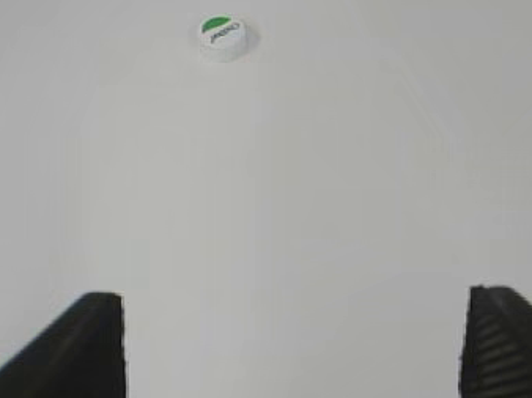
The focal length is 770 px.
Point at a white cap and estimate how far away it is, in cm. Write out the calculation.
Location: (222, 33)
Edge pixels: (199, 38), (246, 38)
Apparent size = 246 - 199 = 47 px
Physical size: about 3.3 cm
Distance from the camera = focal length * physical size / apparent size = 770 * 3.3 / 47 = 54.1 cm
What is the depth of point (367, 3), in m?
0.579
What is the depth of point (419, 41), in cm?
55.4
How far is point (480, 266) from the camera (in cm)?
44.0
